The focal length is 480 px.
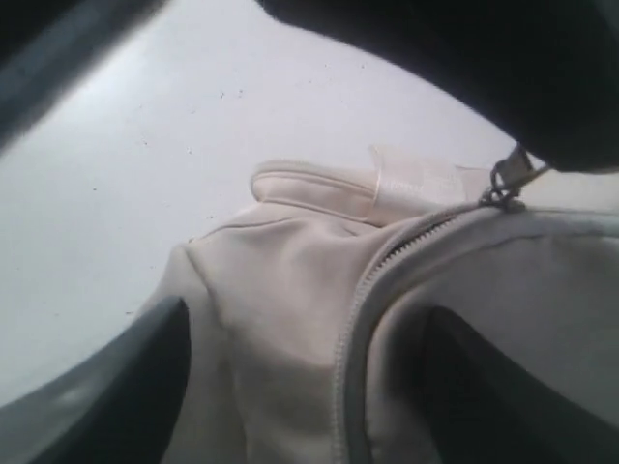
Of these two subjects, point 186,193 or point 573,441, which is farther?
point 186,193

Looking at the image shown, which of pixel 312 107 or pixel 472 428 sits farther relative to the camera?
pixel 312 107

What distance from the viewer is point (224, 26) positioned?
46.1cm

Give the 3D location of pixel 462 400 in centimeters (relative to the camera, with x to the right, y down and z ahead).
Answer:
(3.0, 3.6, 9.3)

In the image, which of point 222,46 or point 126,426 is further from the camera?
point 222,46

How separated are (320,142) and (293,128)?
1.08 inches

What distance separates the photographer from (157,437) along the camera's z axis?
98mm

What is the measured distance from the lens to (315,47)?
17.25 inches

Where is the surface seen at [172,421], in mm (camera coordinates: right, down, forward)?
(-30, 47, 108)

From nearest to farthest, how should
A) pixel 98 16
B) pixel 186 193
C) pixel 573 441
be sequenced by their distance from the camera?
pixel 573 441 → pixel 186 193 → pixel 98 16

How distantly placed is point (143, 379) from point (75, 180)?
0.31m

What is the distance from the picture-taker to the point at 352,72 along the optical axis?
41.8cm

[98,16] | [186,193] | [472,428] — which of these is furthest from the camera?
[98,16]

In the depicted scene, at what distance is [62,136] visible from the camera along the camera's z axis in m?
0.38

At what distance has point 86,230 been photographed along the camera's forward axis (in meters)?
0.33

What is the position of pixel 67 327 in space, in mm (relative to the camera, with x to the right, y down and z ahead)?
(-146, 70, 292)

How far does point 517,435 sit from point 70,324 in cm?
28.5

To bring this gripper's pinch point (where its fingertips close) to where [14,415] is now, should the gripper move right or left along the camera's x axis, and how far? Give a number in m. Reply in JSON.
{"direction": "left", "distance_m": 0.040}

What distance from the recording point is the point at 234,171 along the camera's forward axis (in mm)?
360

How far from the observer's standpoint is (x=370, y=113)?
0.39 metres

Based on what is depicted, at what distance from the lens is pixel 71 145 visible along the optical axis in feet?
1.23

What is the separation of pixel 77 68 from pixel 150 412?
1.342ft

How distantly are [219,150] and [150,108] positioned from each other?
7.6cm

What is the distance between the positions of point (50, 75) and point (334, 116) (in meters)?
0.25

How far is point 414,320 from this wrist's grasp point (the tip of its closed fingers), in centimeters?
2.8

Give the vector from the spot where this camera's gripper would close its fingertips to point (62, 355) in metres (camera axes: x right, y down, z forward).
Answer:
(-0.144, 0.052, 0.162)

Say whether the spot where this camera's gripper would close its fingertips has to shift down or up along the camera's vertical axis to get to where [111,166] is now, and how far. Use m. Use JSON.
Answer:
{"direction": "up", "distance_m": 0.066}
